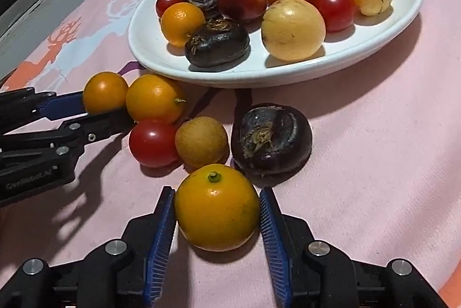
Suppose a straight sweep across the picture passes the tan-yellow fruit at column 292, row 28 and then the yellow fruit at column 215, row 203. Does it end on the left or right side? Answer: left
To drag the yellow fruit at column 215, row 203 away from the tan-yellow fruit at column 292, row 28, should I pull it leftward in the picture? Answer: yes
